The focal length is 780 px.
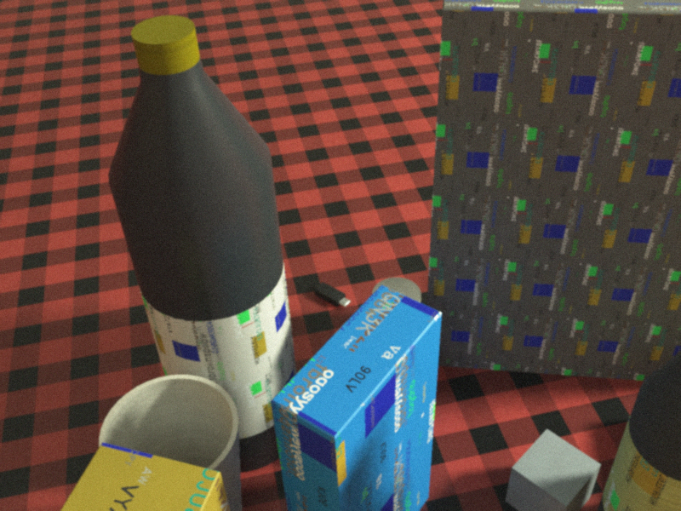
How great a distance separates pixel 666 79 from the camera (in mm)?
427

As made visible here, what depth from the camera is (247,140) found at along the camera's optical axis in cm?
40.7

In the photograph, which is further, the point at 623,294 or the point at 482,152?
the point at 623,294

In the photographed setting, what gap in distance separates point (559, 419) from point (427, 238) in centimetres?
22.1

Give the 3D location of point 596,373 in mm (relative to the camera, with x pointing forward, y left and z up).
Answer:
(594, -195, -90)

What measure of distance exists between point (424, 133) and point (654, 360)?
37.7 centimetres

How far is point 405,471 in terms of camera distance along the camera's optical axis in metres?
0.460

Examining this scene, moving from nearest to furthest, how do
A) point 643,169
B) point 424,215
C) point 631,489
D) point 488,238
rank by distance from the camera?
1. point 631,489
2. point 643,169
3. point 488,238
4. point 424,215

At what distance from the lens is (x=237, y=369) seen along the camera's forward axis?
0.475 metres

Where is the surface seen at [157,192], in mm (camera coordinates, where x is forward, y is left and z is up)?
(390, 91, 32)

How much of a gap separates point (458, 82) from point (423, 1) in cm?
71.1

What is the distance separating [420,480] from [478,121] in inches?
8.90

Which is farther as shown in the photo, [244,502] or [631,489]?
[244,502]

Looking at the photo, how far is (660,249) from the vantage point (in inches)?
19.93

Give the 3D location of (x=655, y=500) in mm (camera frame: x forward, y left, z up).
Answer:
(421, -170, -132)

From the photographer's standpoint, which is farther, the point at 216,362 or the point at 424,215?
the point at 424,215

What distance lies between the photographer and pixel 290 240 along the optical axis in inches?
28.74

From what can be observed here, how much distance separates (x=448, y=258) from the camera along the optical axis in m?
0.535

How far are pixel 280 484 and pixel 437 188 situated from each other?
0.229 metres

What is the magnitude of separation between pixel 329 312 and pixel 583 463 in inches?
9.70

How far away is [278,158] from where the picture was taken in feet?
2.721

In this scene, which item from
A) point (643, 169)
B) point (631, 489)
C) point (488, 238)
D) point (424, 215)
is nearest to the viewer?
point (631, 489)

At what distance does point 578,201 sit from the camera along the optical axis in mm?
489
